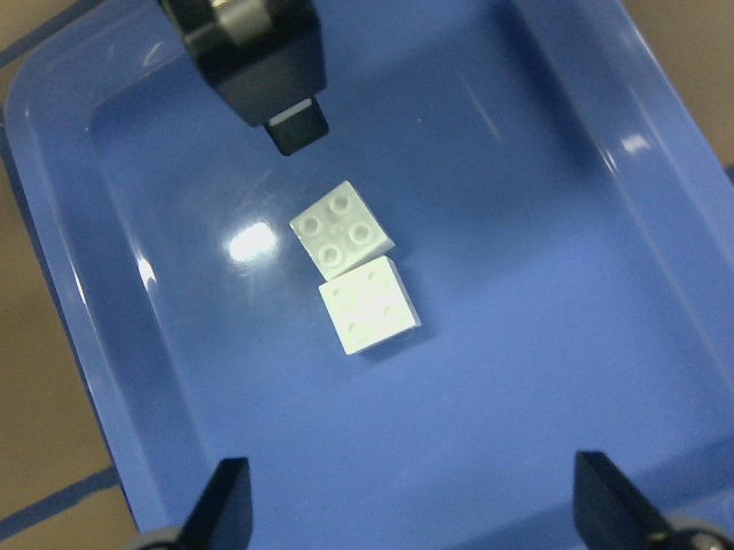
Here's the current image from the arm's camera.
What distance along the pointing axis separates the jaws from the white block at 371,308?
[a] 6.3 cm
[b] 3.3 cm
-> [a] 6.3 cm
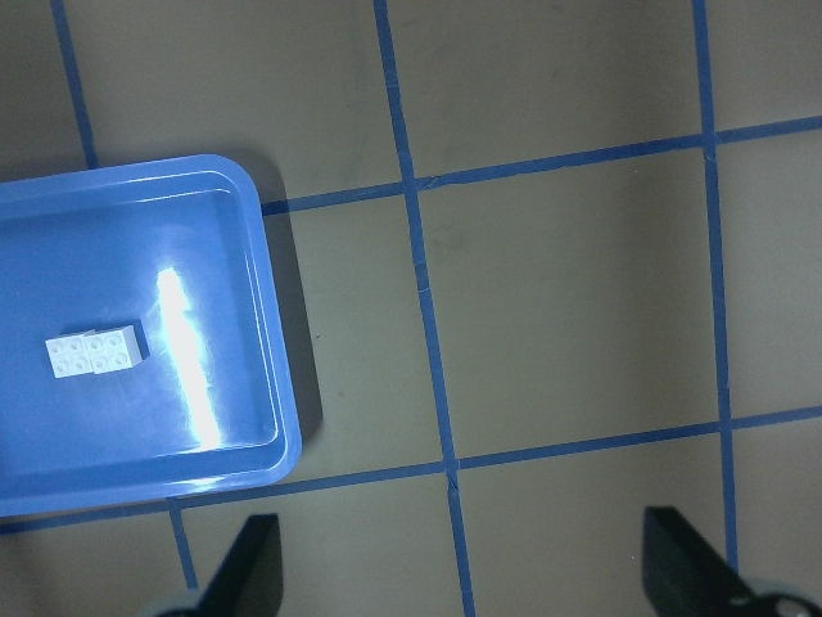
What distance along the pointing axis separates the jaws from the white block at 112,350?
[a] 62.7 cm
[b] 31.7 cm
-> [b] 31.7 cm
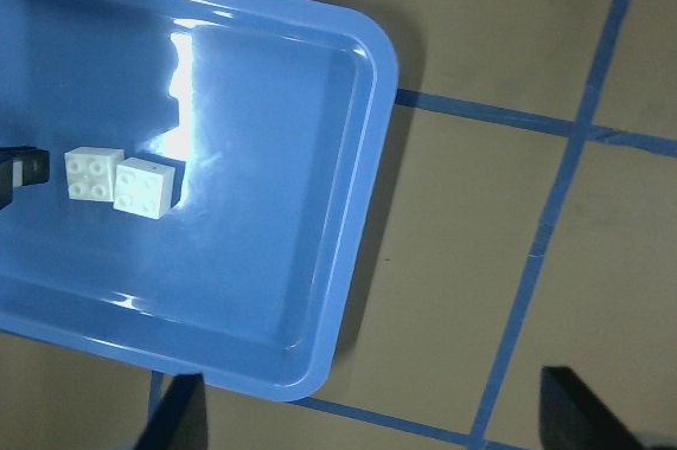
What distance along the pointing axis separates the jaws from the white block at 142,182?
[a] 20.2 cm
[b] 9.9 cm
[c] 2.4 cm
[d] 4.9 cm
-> [a] 20.2 cm
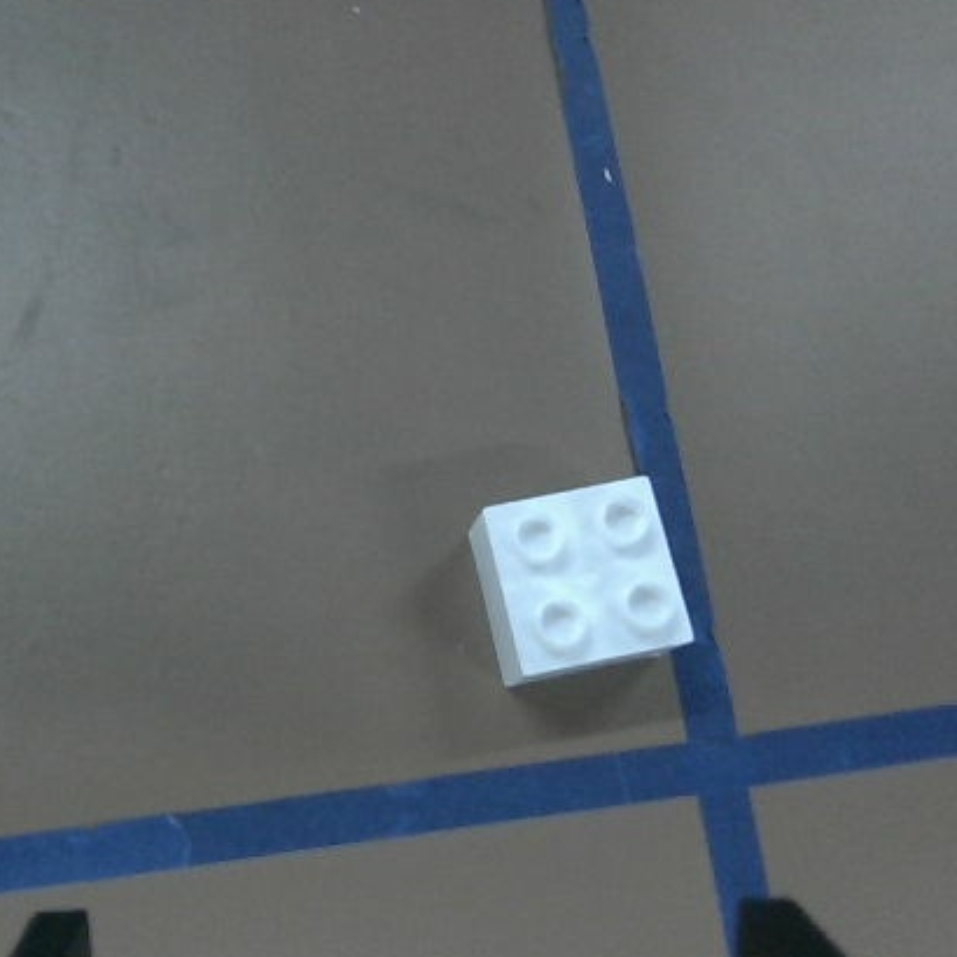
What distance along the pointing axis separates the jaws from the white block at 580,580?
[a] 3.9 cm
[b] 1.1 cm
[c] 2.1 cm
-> [a] 3.9 cm
